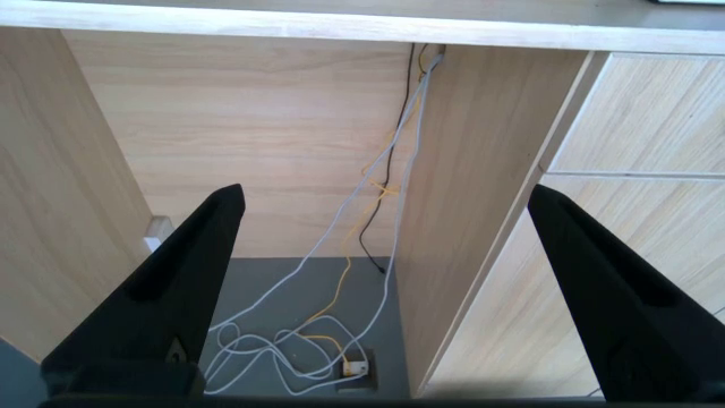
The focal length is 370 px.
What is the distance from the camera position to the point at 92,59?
76.1 cm

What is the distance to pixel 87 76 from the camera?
0.79 metres

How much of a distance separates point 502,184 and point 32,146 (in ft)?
2.58

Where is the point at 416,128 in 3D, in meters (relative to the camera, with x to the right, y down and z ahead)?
(0.121, -0.207, 0.892)

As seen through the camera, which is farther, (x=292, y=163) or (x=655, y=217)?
(x=292, y=163)

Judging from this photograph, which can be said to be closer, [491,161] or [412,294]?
[491,161]

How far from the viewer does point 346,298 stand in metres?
1.16

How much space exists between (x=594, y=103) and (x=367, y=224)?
847 millimetres

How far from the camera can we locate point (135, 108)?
0.84 m

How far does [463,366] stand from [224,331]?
0.68 meters

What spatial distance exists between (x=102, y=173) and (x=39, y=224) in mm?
196

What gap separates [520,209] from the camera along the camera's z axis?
16.96 inches

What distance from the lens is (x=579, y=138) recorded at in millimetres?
353

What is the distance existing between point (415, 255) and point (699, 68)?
2.249 feet

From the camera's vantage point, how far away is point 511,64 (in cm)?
46.2

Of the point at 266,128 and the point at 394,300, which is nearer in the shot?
the point at 266,128

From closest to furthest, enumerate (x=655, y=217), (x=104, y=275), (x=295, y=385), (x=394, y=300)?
(x=655, y=217) < (x=104, y=275) < (x=295, y=385) < (x=394, y=300)

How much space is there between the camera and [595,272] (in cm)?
9.7

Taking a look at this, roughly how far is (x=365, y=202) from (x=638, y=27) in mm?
831

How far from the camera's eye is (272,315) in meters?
1.12

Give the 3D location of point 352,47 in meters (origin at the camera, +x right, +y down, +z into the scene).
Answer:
(-0.025, -0.347, 0.773)

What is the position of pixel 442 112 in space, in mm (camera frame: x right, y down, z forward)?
(148, -200, 730)

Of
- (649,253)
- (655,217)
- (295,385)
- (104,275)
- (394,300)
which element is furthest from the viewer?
(394,300)
